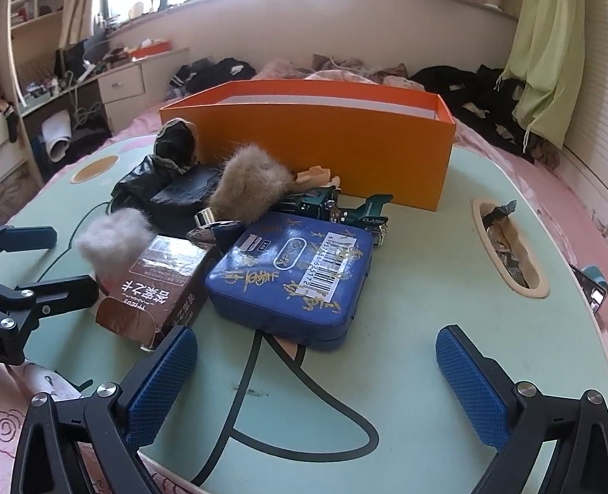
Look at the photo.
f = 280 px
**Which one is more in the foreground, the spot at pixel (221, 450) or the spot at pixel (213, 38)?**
spot at pixel (221, 450)

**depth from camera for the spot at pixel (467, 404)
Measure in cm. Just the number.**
7.9

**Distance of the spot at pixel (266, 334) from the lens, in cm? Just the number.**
12.3

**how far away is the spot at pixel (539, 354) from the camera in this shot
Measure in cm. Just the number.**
10.5

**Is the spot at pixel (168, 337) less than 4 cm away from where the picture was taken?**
Nope

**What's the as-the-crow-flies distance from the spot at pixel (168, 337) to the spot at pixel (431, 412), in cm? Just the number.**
10.6

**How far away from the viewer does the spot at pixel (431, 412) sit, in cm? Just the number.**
9.2

